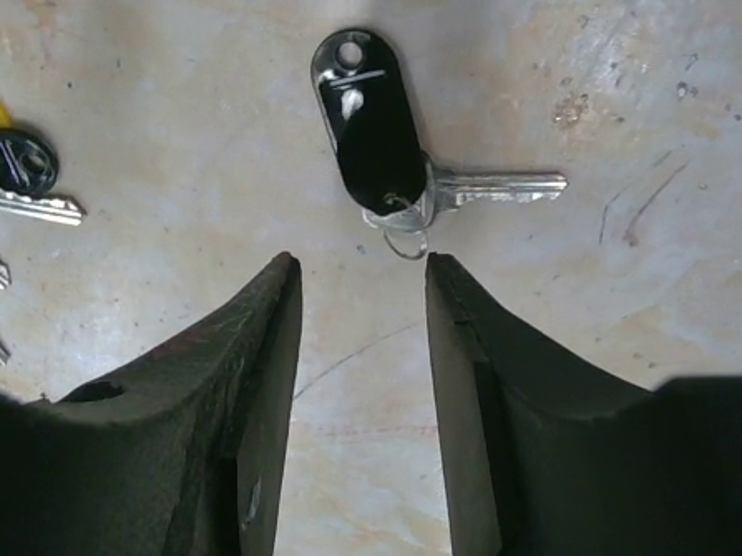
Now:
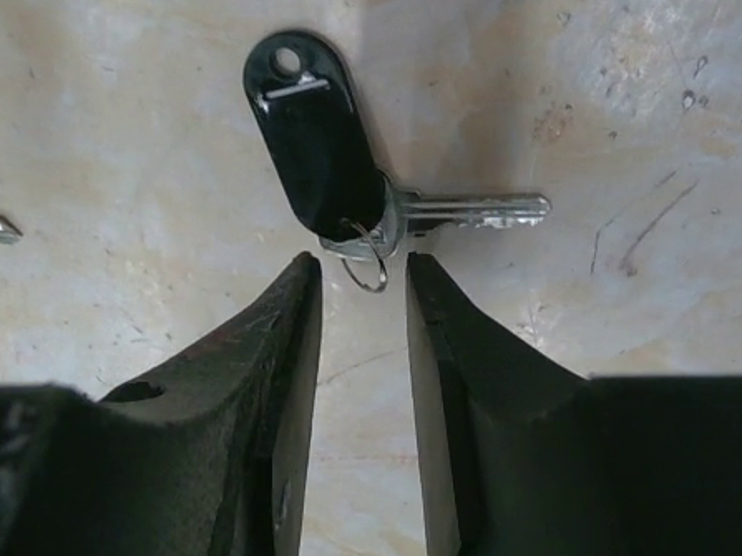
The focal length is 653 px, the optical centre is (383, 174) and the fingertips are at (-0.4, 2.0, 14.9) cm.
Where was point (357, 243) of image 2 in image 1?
[399, 215]
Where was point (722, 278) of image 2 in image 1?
[710, 246]
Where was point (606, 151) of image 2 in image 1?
[614, 134]
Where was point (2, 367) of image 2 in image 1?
[47, 347]
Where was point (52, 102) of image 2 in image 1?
[133, 89]
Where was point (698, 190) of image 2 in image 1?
[689, 167]
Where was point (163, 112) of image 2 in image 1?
[234, 98]
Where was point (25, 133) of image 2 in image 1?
[105, 118]
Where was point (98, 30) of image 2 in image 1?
[185, 26]
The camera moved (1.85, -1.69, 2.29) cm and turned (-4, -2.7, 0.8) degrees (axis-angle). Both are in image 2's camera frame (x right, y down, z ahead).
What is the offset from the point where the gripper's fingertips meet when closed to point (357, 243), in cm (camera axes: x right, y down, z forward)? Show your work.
In image 1: (399, 215)
Lens distortion: small
Corrected for the turn = (399, 215) rotated by (4, 2.7, -0.8) degrees = (430, 169)
Shift in y = 169 - 243 = -74 px
Pixels from centre = 169 - 174 = -5 px
Depth = (focal length * move down - pixels from centre * move ahead) / shift = (653 * (-1.69) - (-5) * 2.29) / (-74) = (-1103.57 - (-11.45)) / (-74) = -1092.12 / (-74) = 14.8 cm
Right of the camera = (x - centre x) * depth / focal length = (357 - 383) * 14.8 / 653 = -0.6 cm
Down from the camera = (y - centre y) * depth / focal length = (243 - 174) * 14.8 / 653 = 1.6 cm
From the fingertips = (right, down, depth) - fingertips = (-0.6, 1.6, 14.8) - (-0.4, 2.0, 14.9) = (-0.2, -0.4, -0.1) cm
Between the fingers? yes
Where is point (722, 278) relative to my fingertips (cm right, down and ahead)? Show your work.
In image 1: (710, 246)
Lens distortion: small
Corrected for the turn = (710, 246) rotated by (4, 2.7, -0.8) degrees = (748, 196)
Shift in y = 196 - 278 = -82 px
Pixels from centre = 196 - 174 = 22 px
Depth = (focal length * move down - pixels from centre * move ahead) / shift = (653 * (-1.69) - 22 * 2.29) / (-82) = (-1103.57 - 50.38) / (-82) = -1153.95 / (-82) = 14.1 cm
Right of the camera = (x - centre x) * depth / focal length = (722 - 383) * 14.1 / 653 = 7.3 cm
Down from the camera = (y - centre y) * depth / focal length = (278 - 174) * 14.1 / 653 = 2.2 cm
From the fingertips = (right, down, depth) - fingertips = (7.3, 2.2, 14.1) - (-0.4, 2.0, 14.9) = (7.7, 0.2, -0.8) cm
Between the fingers? no
